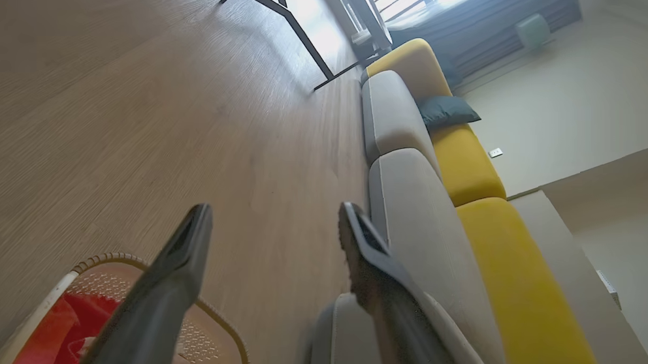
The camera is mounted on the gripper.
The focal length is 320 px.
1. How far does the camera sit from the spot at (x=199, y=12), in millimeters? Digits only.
1029
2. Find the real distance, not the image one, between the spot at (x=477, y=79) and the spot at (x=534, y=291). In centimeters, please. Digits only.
249.8
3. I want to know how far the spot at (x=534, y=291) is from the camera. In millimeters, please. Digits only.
1516
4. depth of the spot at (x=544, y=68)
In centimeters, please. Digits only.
295.6
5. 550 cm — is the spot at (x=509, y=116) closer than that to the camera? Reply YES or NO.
YES.
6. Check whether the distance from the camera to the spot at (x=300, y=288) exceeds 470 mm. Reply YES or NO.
YES.
